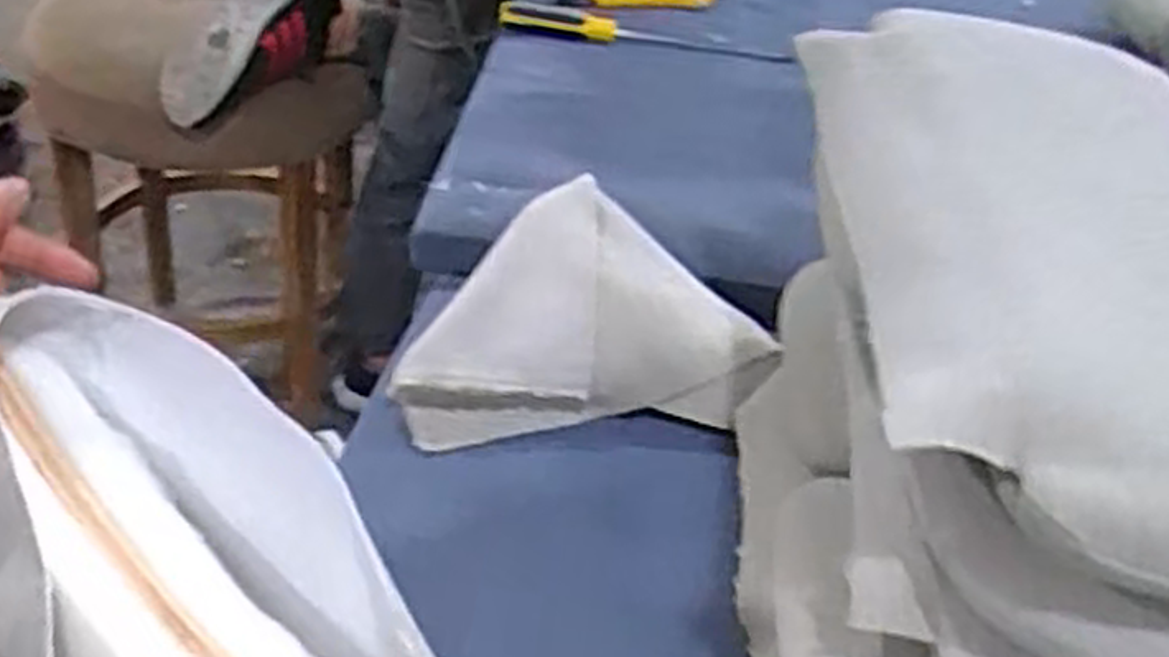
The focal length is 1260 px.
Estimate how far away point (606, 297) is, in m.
0.827
